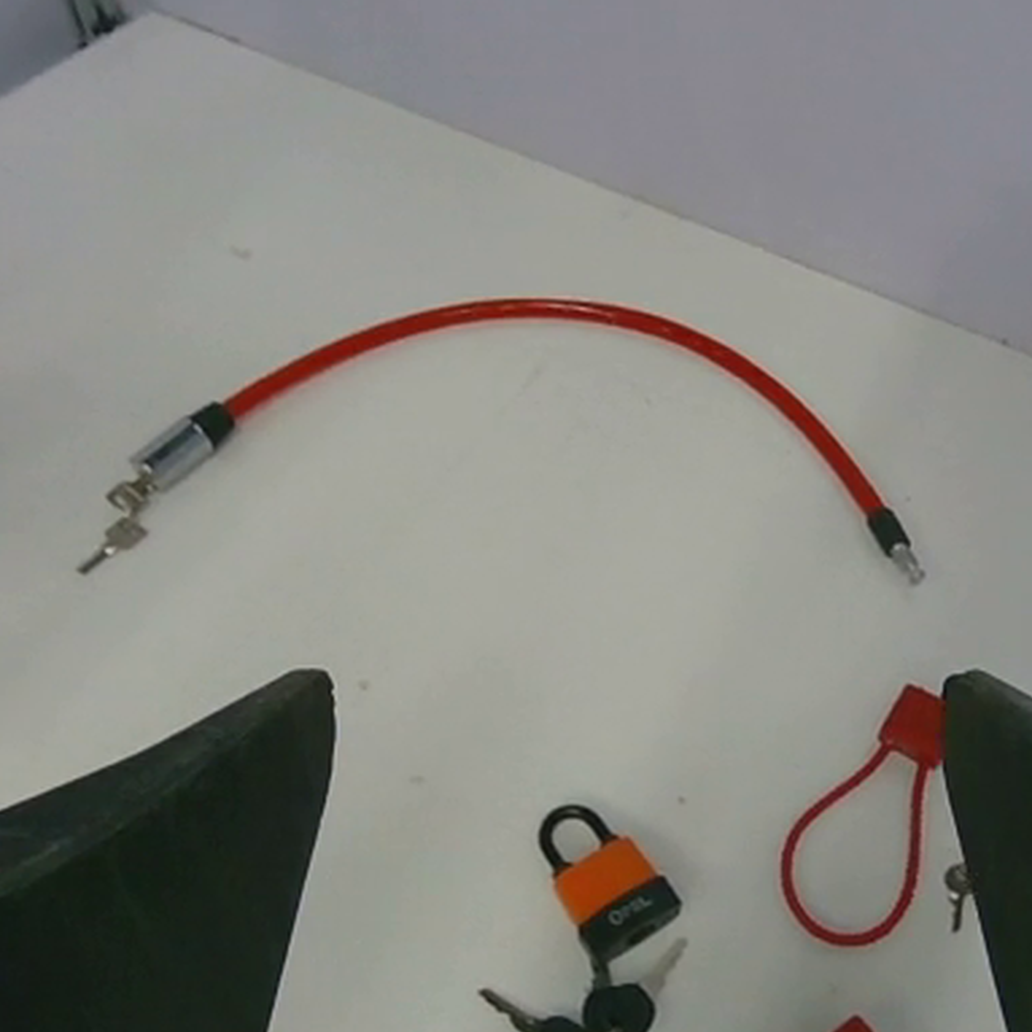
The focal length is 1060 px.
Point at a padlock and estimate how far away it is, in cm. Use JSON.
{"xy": [613, 893], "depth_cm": 46.7}
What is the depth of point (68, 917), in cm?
8.0
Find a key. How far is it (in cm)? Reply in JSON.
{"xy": [618, 1009], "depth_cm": 45.1}
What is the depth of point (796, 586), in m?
0.594
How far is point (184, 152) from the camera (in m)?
0.790
